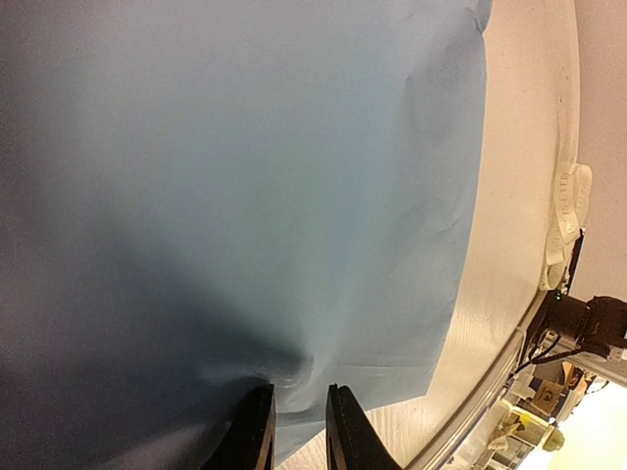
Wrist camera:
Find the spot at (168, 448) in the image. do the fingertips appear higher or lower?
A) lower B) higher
B
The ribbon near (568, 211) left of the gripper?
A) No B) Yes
A
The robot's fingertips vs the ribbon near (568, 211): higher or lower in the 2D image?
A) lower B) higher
A
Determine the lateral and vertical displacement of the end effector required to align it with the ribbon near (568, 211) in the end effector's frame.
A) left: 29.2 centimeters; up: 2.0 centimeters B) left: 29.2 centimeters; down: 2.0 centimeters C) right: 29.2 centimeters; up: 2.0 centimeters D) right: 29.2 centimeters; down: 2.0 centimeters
D
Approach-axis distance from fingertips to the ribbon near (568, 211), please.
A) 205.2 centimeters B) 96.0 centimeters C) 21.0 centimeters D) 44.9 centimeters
C
